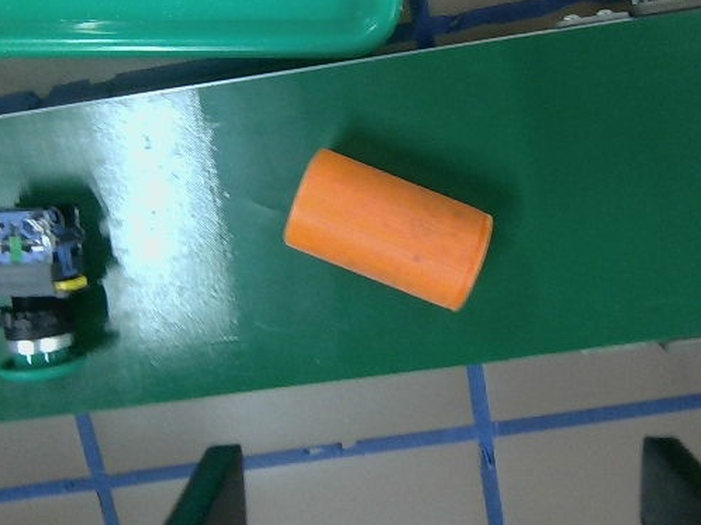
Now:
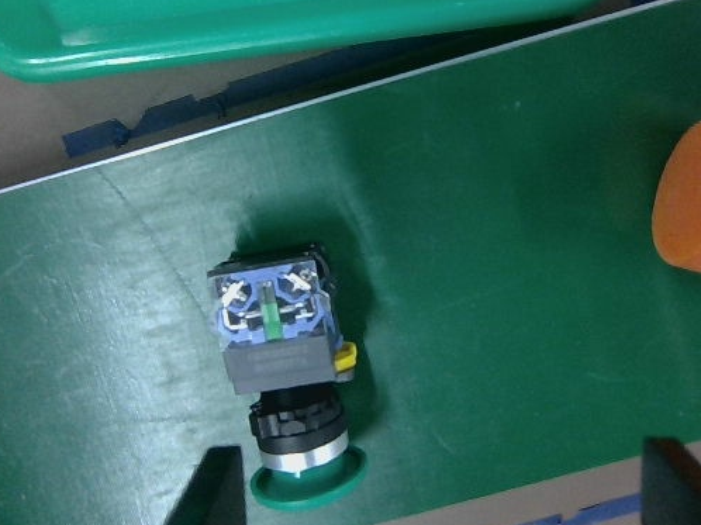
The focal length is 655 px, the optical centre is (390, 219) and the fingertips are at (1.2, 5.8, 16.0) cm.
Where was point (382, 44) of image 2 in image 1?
[230, 60]
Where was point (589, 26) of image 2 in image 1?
[328, 67]
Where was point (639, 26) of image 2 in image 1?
[356, 72]
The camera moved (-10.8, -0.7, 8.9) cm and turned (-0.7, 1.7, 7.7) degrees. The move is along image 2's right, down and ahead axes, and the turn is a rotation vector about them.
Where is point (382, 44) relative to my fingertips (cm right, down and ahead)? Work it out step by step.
Same point in image 1: (230, 60)
Lens distortion: small
With the camera's turn undone = (230, 60) rotated by (0.7, -1.7, -7.7) degrees = (188, 75)
Disparity in x = 188 - 382 = -194 px
Pixels from centre = 188 - 390 = -202 px
Depth = (focal length * move right - pixels from centre * move ahead) / disparity = (655 * (-10.8) - (-202) * 8.9) / (-194) = (-7074 - (-1797.8)) / (-194) = -5276.2 / (-194) = 27.2 cm
Right of the camera = (x - centre x) * depth / focal length = (382 - 390) * 27.2 / 655 = -0.3 cm
Down from the camera = (y - centre y) * depth / focal length = (44 - 219) * 27.2 / 655 = -7.3 cm
From the fingertips = (right, down, depth) - fingertips = (-0.3, -7.3, 27.2) - (1.2, 5.8, 16.0) = (-1.5, -13.1, 11.2) cm
Would the fingertips close on that exact spot? no
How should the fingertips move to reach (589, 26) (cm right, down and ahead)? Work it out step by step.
Same point in image 1: (328, 67)
Lens distortion: small
With the camera's turn undone = (328, 67) rotated by (0.7, -1.7, -7.7) degrees = (288, 69)
Disparity in x = 288 - 589 = -301 px
Pixels from centre = 288 - 390 = -102 px
Depth = (focal length * move right - pixels from centre * move ahead) / disparity = (655 * (-10.8) - (-102) * 8.9) / (-301) = (-7074 - (-907.8)) / (-301) = -6166.2 / (-301) = 20.5 cm
Right of the camera = (x - centre x) * depth / focal length = (589 - 390) * 20.5 / 655 = 6.2 cm
Down from the camera = (y - centre y) * depth / focal length = (26 - 219) * 20.5 / 655 = -6.0 cm
From the fingertips = (right, down, depth) - fingertips = (6.2, -6.0, 20.5) - (1.2, 5.8, 16.0) = (5.0, -11.8, 4.5) cm
Would the fingertips close on that exact spot? no
